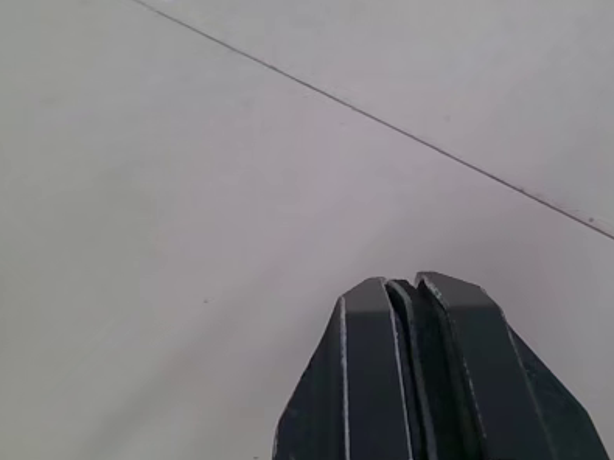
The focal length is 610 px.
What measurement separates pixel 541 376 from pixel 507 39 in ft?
0.588

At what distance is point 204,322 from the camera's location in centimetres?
14.9

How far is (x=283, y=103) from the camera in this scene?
0.669ft

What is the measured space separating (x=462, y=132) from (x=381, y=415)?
0.460 ft

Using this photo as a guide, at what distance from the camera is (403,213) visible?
16.6cm

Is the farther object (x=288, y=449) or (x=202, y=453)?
(x=202, y=453)

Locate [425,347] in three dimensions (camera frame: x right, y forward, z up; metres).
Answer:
(0.014, 0.070, -0.014)

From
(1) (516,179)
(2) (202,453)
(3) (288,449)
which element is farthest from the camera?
(1) (516,179)

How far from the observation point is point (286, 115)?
7.85 inches

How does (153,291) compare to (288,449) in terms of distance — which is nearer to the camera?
(288,449)

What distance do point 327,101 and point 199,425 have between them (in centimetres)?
11.4

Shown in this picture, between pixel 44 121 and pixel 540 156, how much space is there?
0.523 feet

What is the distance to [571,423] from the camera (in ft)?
0.194

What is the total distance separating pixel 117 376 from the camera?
5.59 inches

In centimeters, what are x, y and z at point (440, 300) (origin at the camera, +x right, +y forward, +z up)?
(1.6, 7.4, -0.9)

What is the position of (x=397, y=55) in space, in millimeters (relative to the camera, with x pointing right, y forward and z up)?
(32, 216, 61)

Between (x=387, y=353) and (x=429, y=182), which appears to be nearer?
(x=387, y=353)

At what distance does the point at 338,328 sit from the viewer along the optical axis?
0.235 feet

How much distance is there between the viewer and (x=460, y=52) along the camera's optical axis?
0.214 m

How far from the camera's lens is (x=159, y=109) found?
8.19 inches

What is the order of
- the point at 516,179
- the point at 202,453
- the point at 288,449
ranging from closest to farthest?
the point at 288,449
the point at 202,453
the point at 516,179

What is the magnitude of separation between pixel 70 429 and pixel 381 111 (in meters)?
0.128
